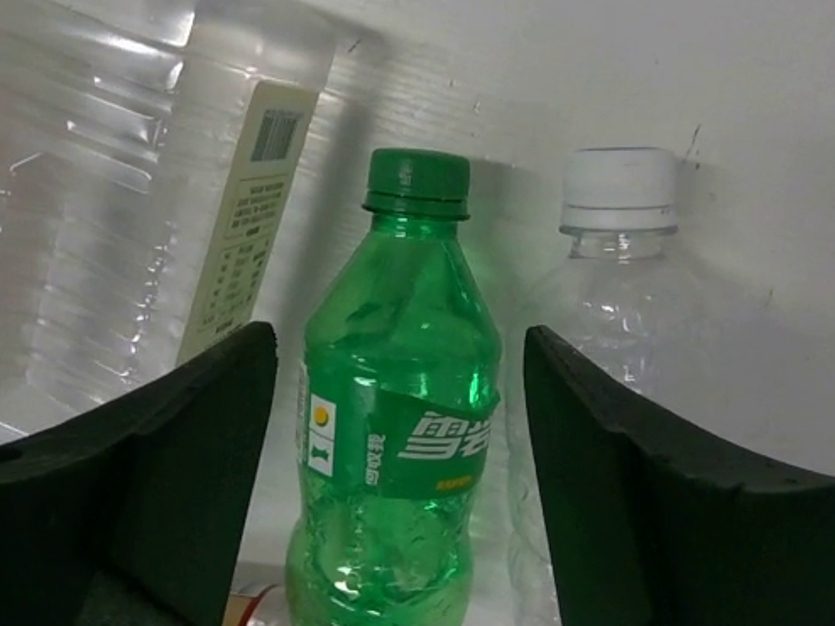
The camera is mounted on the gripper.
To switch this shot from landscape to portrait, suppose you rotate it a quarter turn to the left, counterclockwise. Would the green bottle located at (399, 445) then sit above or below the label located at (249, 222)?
above

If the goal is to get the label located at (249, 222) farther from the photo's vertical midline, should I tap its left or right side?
right

